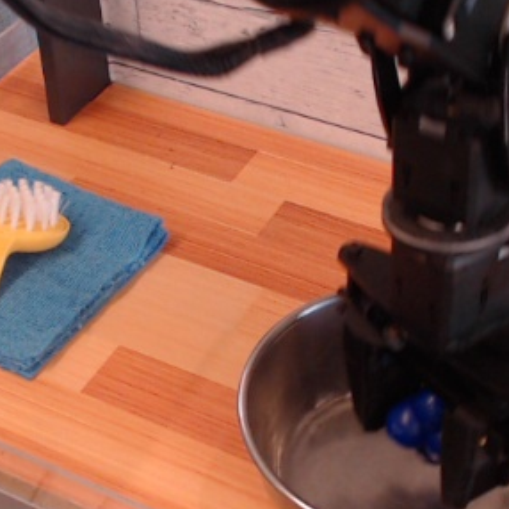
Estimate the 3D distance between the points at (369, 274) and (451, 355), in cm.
4.8
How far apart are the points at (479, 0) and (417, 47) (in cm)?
2.1
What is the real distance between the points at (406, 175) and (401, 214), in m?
0.013
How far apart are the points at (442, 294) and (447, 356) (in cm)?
2.3
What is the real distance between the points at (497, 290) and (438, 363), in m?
0.037
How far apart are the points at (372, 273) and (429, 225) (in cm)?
5.9
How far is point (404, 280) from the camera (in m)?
0.343
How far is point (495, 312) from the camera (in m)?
0.346
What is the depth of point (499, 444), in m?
0.346
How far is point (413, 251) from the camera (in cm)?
33.2
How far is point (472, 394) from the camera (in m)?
0.353
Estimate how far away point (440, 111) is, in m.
0.302
